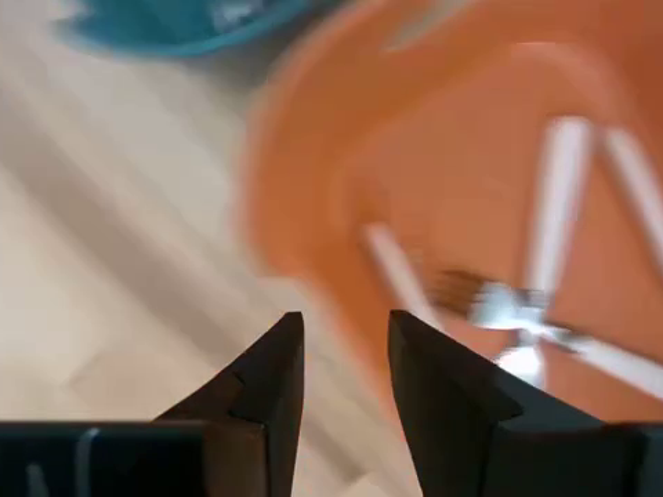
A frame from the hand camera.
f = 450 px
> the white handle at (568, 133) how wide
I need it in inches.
0.8
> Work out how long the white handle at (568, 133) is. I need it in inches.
3.4
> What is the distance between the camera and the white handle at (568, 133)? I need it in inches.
8.5
